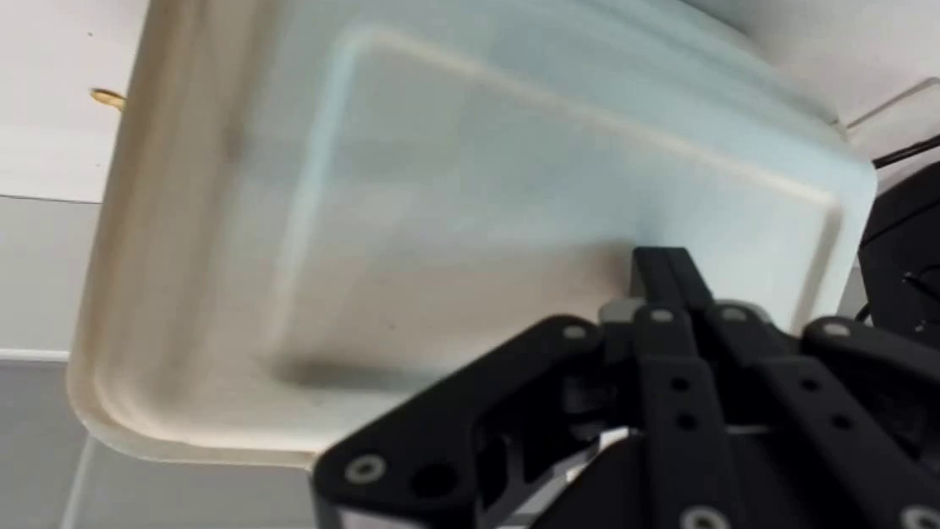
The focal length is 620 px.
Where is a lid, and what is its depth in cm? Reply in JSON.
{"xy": [437, 115], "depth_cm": 14.1}
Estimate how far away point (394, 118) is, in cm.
13.7
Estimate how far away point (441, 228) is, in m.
0.148
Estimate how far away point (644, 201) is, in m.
0.169
